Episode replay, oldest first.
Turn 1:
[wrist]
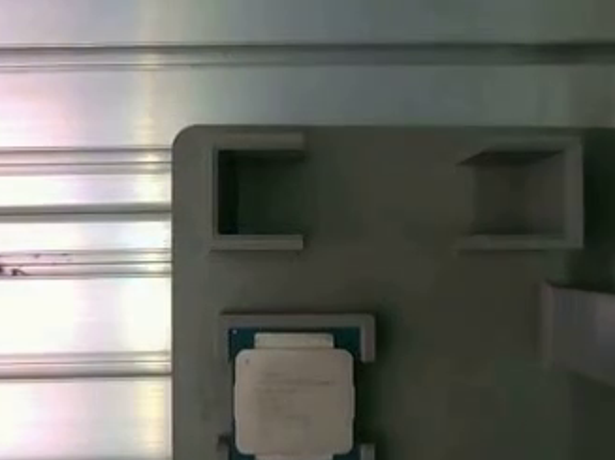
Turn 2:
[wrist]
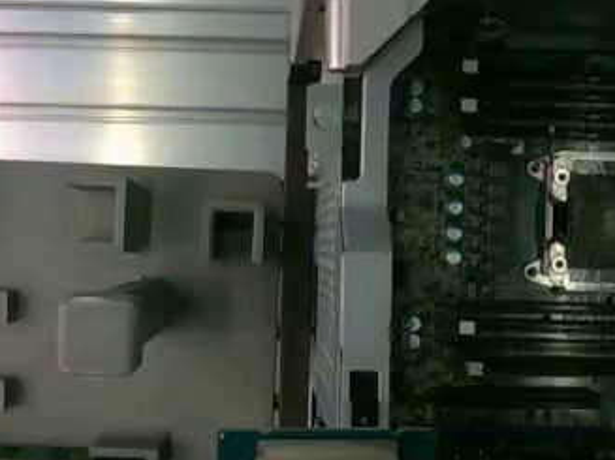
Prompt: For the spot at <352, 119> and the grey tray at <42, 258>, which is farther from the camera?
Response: grey tray at <42, 258>

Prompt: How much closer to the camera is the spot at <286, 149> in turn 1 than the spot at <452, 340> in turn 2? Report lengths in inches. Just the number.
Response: 5.9

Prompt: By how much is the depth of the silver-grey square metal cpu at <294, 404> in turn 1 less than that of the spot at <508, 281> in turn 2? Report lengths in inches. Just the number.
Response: 5.5

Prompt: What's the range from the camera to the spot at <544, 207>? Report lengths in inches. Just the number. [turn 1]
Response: 10.5

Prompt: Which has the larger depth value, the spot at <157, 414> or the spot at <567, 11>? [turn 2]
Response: spot at <157, 414>

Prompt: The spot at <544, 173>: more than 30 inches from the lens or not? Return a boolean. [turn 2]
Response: false

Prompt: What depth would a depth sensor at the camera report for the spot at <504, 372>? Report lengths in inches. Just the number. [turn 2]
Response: 15.9

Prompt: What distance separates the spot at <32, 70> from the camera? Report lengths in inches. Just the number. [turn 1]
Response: 11.1

